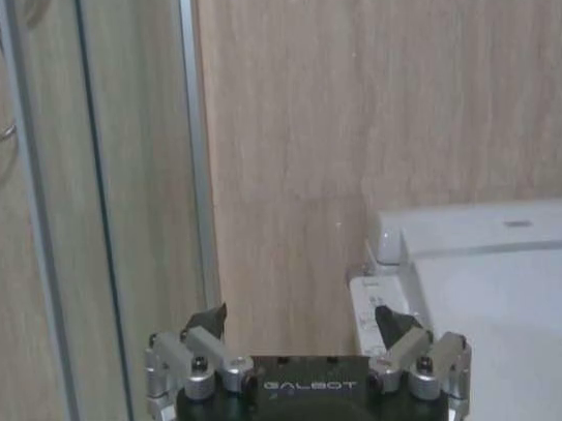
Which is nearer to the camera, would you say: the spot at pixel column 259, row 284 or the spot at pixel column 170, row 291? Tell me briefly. Going with the spot at pixel column 170, row 291.
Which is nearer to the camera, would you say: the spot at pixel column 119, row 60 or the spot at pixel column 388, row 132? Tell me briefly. Going with the spot at pixel column 119, row 60.
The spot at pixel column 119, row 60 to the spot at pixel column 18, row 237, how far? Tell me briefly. Straight line: 58.7 cm.
